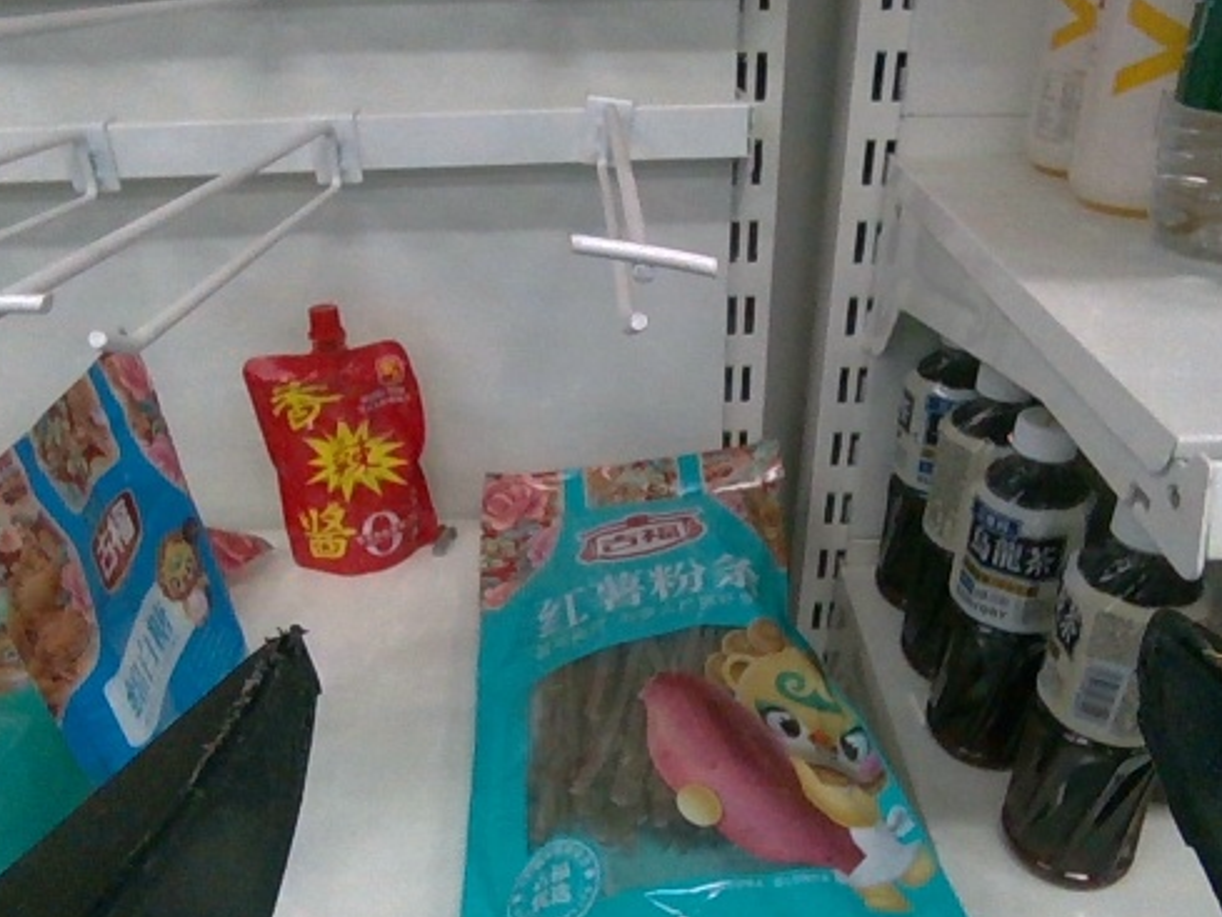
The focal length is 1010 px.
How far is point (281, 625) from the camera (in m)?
0.601
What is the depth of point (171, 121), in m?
0.546
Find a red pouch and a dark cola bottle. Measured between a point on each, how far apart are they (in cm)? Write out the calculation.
Red pouch: at (338, 408), depth ≈ 59.8 cm
Dark cola bottle: at (1083, 765), depth ≈ 45.9 cm
Offset across the image ≈ 41.7 cm
Depth offset = 59.8 − 45.9 = 13.9 cm
Straight-line distance = √(offset across the image² + depth offset²) = √(41.7² + 13.9²) = 44.0 cm
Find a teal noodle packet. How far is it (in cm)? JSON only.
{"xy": [698, 845], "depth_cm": 40.7}
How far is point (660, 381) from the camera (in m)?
0.663
